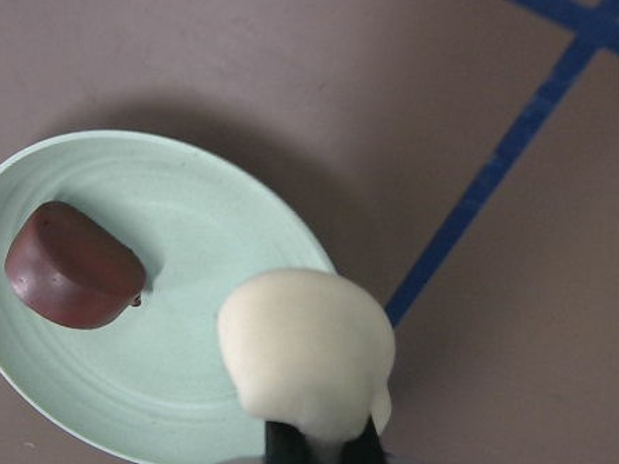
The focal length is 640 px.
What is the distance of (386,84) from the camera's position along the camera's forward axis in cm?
25.3

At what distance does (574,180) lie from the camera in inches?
10.28

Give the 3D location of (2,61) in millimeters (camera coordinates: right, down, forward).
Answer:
(-138, -76, 275)

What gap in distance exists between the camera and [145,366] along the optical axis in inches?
13.70

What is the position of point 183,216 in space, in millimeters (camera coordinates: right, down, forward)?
(-59, -7, 296)

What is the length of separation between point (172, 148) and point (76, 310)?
0.087m

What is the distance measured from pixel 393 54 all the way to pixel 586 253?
0.118 meters

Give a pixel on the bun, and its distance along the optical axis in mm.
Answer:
(307,351), 150 mm

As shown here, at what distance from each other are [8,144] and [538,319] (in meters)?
0.259

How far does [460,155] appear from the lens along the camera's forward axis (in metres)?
0.263

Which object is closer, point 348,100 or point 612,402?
point 348,100

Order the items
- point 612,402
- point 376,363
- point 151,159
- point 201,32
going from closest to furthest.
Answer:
point 376,363 → point 201,32 → point 151,159 → point 612,402

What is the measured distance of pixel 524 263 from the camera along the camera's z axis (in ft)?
0.930

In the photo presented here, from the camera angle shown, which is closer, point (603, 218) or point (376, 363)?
point (376, 363)

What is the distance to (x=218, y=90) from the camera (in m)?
0.266

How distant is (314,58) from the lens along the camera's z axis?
25.2 centimetres

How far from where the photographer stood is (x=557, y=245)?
0.277 m

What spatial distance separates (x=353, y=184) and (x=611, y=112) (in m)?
0.102
